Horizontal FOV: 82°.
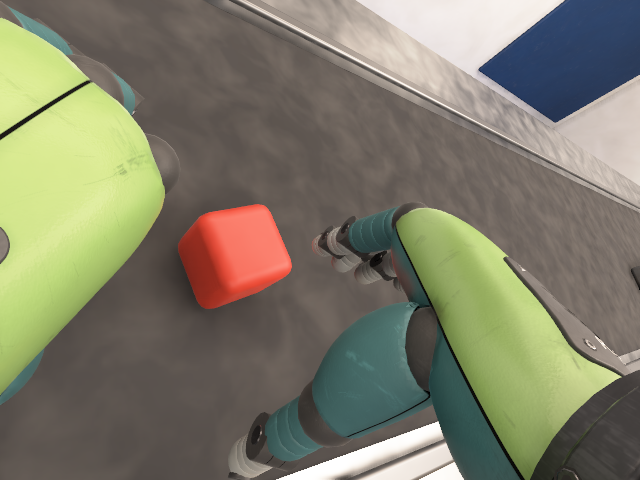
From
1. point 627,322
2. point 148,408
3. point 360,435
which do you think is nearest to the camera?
point 360,435

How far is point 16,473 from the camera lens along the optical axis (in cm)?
18.8

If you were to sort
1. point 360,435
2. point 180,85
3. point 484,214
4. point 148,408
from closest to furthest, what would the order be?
1. point 360,435
2. point 148,408
3. point 180,85
4. point 484,214

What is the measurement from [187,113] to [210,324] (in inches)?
7.68

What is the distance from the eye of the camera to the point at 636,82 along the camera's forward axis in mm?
3722

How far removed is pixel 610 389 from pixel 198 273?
23.8cm

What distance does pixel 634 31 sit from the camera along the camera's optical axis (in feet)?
9.990

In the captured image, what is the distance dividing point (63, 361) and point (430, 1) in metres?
3.003

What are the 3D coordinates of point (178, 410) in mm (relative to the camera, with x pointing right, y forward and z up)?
(-94, 243, -113)

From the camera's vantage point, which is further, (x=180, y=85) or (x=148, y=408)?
(x=180, y=85)

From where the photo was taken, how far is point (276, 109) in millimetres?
414

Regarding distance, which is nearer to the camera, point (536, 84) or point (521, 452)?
point (521, 452)

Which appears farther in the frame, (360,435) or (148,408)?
(148,408)

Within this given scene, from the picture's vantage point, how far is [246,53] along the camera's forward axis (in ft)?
1.377

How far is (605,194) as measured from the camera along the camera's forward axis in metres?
1.321

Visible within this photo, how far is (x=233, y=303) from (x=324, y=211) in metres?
0.152

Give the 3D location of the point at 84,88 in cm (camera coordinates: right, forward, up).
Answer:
(-4.9, 7.6, 3.2)

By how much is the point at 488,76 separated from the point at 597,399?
3.817m

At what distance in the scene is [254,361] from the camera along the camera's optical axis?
0.287 m

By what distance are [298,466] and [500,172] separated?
2.257 feet

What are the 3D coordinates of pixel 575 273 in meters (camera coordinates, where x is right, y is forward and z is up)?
(0.553, 0.792, -0.072)

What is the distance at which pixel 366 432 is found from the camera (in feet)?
0.358

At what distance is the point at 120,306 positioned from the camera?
24.6 centimetres
